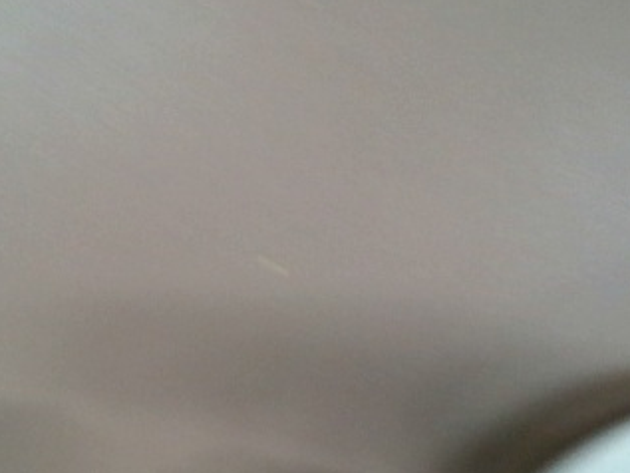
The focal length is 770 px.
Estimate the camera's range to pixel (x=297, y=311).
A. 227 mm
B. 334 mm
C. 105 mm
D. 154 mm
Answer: A.
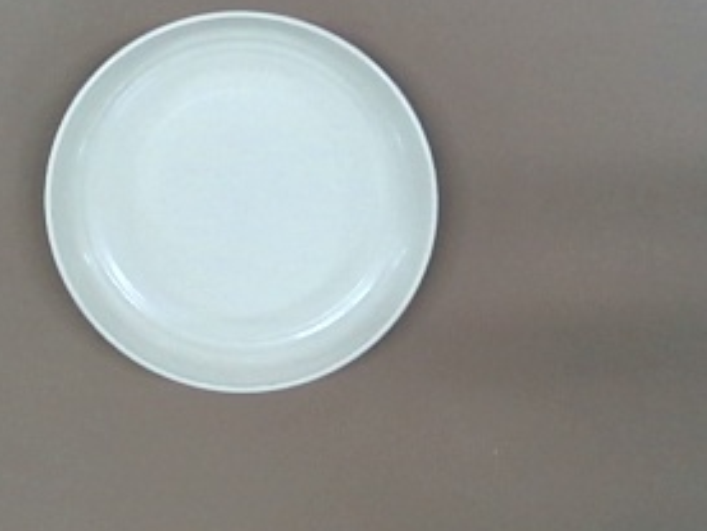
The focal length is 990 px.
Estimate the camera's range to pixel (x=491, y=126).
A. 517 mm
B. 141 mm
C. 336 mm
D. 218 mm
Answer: A.
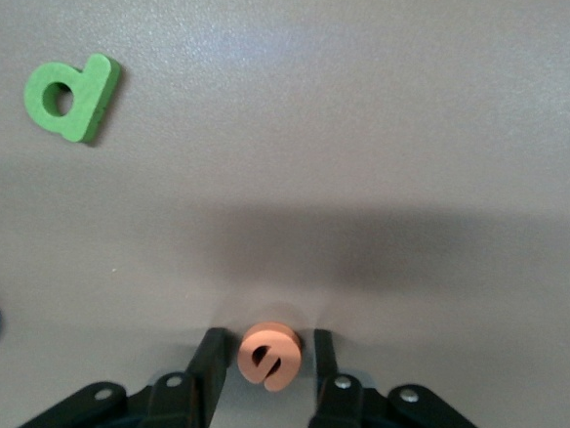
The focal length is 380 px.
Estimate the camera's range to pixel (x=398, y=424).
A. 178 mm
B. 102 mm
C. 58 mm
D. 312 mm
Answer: B.
